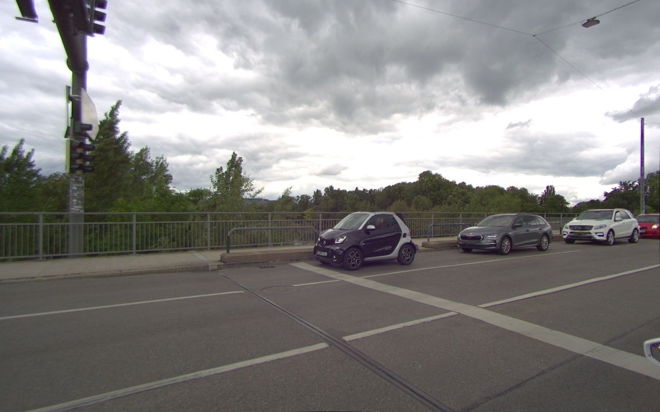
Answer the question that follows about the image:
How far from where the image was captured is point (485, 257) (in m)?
10.8

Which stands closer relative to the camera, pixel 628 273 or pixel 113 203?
pixel 628 273

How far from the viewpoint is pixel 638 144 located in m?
35.0

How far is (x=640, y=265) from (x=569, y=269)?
221cm

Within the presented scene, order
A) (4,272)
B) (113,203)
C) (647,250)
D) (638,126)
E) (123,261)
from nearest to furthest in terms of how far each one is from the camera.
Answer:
(4,272) → (123,261) → (647,250) → (113,203) → (638,126)

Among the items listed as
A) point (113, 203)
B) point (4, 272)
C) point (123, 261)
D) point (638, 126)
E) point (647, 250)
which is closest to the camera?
point (4, 272)

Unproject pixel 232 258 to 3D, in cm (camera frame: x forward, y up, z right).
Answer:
(948, -136, -281)

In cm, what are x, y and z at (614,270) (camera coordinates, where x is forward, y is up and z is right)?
(821, -145, 685)

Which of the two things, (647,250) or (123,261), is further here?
(647,250)

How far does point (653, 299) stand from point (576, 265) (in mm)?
3323

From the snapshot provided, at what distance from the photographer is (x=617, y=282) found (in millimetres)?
6955

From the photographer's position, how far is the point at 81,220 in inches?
399

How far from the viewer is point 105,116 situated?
67.6 ft

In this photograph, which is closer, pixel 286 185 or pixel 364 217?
pixel 364 217

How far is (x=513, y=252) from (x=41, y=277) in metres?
13.8

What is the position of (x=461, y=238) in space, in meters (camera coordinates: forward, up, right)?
(12.76, -1.08, 4.87)

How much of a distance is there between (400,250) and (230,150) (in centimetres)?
1567

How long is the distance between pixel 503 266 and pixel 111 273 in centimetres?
992

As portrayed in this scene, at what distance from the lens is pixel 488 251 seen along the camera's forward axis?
12724mm

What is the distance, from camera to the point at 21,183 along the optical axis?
2493cm

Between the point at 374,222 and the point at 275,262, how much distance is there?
3.10 m

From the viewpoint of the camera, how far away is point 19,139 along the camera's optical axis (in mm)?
24532

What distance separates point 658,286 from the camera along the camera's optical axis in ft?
22.0
